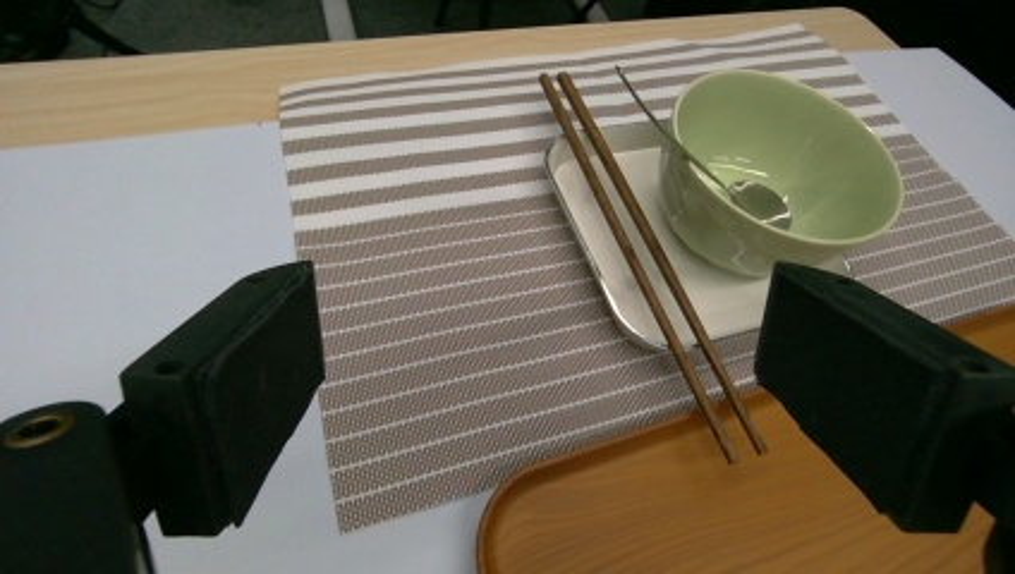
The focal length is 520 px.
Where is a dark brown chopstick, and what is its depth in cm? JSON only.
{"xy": [573, 94], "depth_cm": 32.7}
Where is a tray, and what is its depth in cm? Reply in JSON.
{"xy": [728, 295], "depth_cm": 29.0}
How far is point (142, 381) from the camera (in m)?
0.06
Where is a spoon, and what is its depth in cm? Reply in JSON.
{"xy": [752, 197], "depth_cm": 31.0}
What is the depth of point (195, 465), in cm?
6.4
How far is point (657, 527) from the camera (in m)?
0.22
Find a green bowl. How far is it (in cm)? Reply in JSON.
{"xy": [769, 132], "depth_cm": 31.0}
